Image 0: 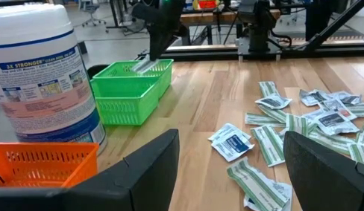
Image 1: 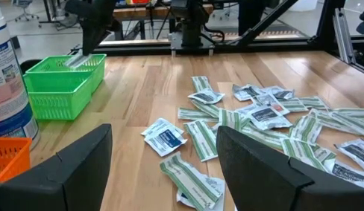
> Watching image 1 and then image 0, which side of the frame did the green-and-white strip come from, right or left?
left
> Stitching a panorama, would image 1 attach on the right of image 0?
yes
